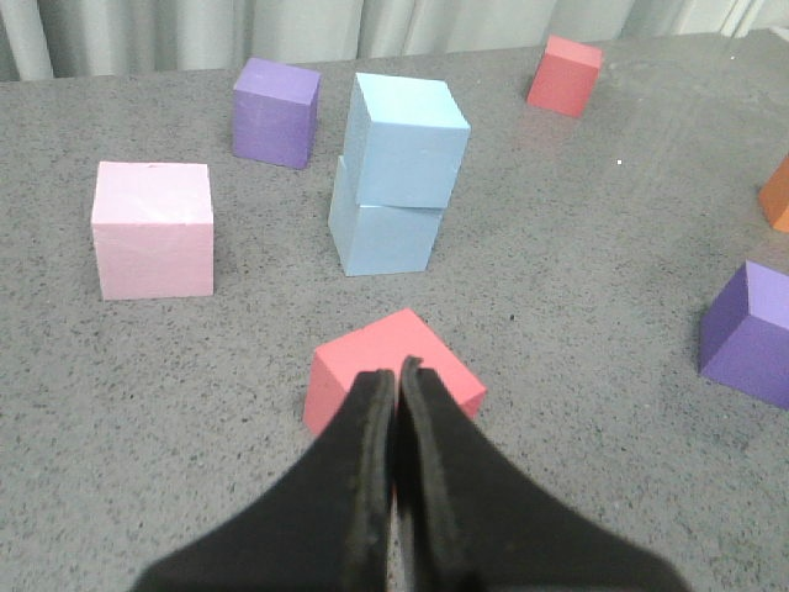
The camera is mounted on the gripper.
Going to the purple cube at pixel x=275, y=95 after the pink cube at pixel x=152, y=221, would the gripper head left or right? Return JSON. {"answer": "right"}
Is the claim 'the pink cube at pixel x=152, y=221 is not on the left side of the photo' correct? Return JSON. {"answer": "no"}
